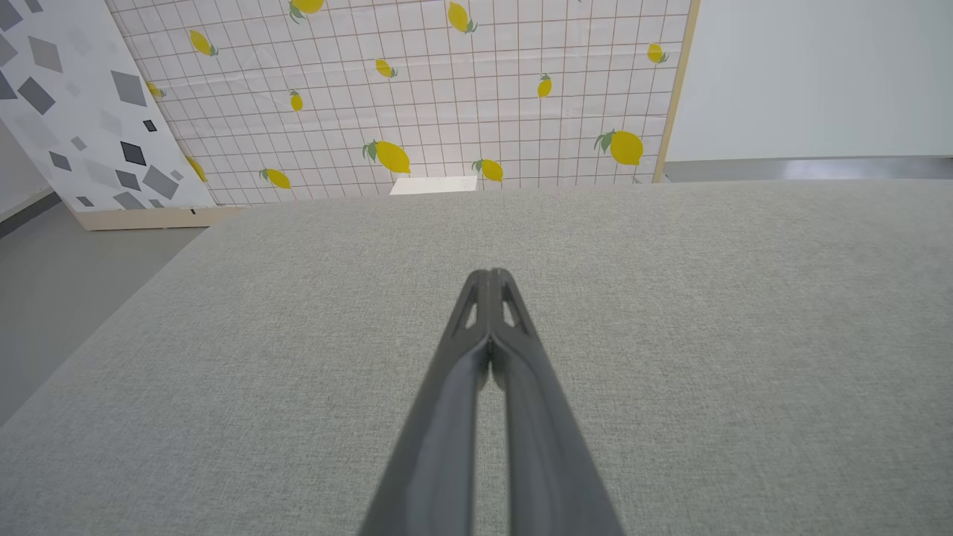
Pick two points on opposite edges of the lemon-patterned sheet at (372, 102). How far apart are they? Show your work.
Physical size ~ 127.3 cm
Endpoints: (158, 102), (670, 102)
Size in pixels = 670 - 158 = 512 px
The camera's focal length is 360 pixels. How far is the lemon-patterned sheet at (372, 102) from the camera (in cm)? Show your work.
Depth = focal length * physical size / size in pixels = 360 * 127.3 / 512 = 89.5 cm
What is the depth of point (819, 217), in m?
0.344
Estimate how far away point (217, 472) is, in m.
0.202
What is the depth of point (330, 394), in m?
0.237
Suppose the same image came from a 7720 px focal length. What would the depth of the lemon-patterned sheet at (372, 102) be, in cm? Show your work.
Depth = focal length * physical size / size in pixels = 7720 * 127.3 / 512 = 1919.4 cm
